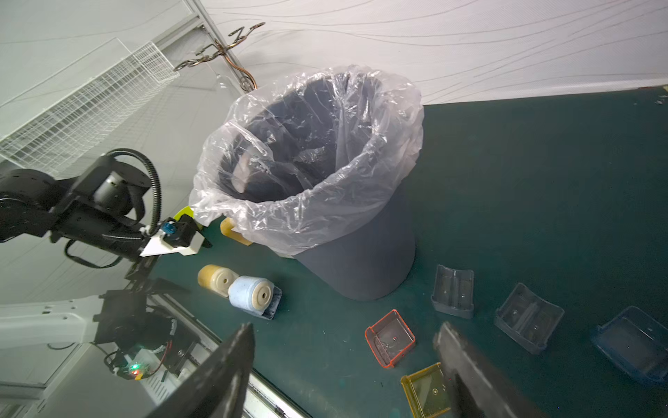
Depth of the yellow tray at (424, 395) from the viewer? Measure in cm.
31.8 cm
For a two-finger grasp, how wide is the red tray at (390, 338)? Measure in cm.
6.8 cm
what depth is the red tray at (390, 338) at
Measure in cm.
37.5 cm
